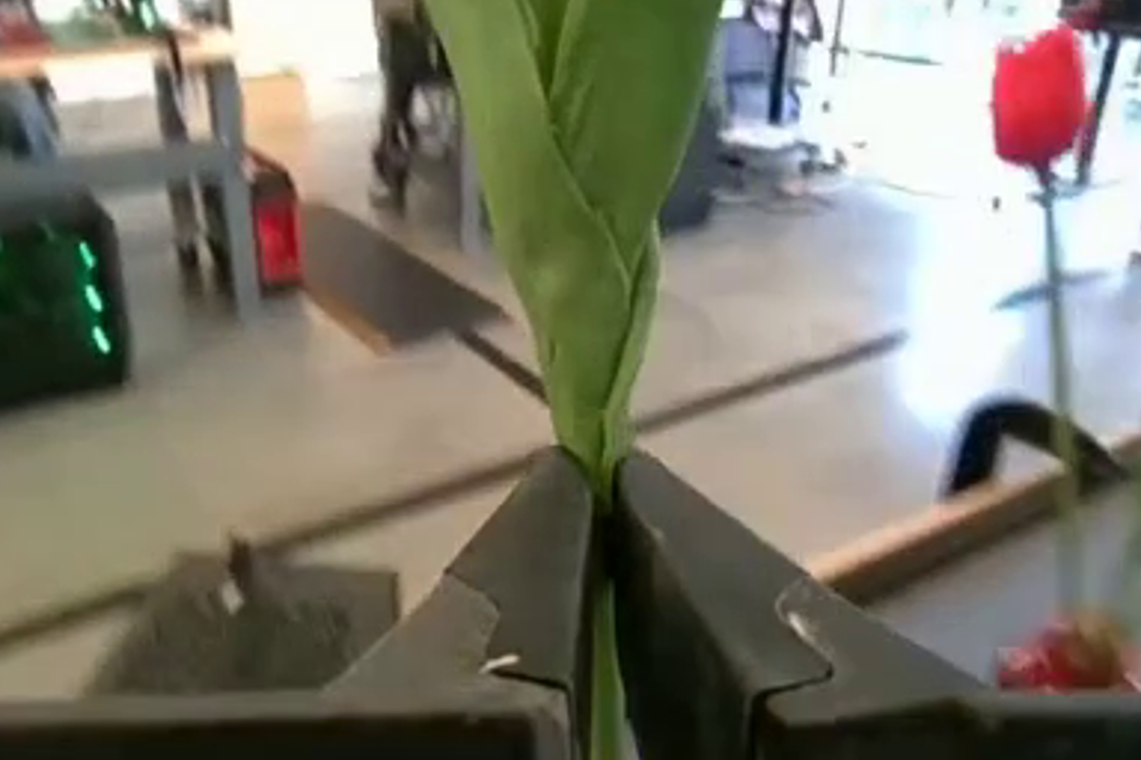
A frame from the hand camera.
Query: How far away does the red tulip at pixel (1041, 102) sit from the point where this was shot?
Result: About 311 millimeters.
